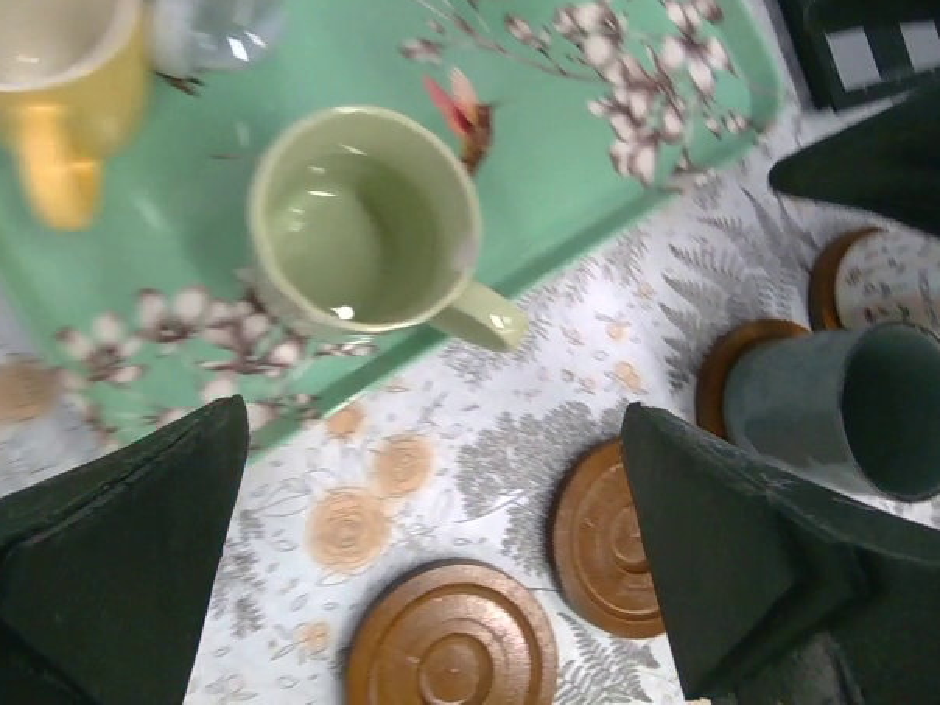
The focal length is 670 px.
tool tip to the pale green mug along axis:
7.1 in
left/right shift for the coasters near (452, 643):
0.2 in right
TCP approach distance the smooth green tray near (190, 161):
7.5 in
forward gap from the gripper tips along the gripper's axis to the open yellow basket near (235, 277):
no open yellow basket in view
